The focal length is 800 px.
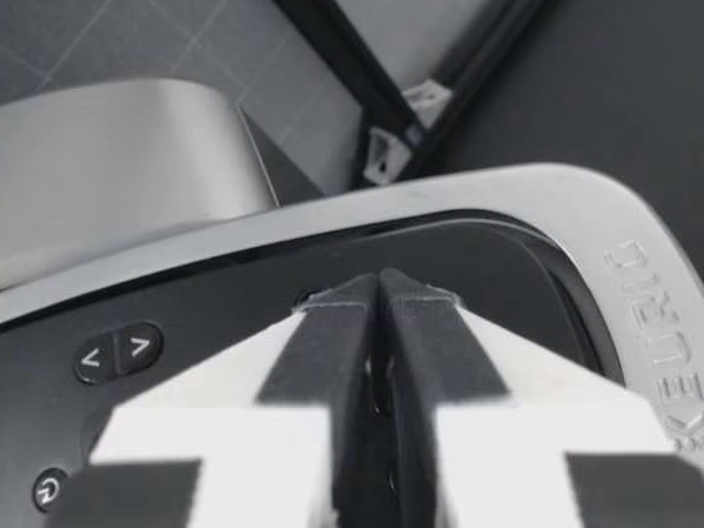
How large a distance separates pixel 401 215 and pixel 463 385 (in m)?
0.099

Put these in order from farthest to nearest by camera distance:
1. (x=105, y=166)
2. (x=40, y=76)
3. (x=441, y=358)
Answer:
(x=40, y=76)
(x=105, y=166)
(x=441, y=358)

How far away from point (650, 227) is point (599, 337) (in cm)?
2.6

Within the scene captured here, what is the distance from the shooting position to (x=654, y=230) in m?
0.160

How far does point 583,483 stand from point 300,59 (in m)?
0.375

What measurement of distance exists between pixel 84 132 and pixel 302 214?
82 mm

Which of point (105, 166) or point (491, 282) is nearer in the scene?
point (491, 282)

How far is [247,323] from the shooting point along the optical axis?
0.169 m

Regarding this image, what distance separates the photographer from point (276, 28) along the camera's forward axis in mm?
385

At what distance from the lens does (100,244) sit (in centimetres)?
19.9

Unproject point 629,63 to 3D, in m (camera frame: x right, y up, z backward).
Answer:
(0.164, 0.119, -0.464)

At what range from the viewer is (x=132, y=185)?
21.3cm

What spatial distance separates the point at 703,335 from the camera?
15.2 cm

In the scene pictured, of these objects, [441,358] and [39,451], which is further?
[39,451]

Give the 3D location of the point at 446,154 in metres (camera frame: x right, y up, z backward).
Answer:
(0.059, 0.069, -0.500)

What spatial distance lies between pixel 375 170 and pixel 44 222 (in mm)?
301

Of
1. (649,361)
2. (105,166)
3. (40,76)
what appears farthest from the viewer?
(40,76)

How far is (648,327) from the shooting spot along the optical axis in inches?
6.06

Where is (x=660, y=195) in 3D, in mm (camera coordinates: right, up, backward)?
(172, 38, -436)

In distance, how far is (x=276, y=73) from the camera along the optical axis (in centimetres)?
40.4

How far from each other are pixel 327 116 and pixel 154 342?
29.9cm

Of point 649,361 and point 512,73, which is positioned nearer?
point 649,361

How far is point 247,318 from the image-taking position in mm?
170
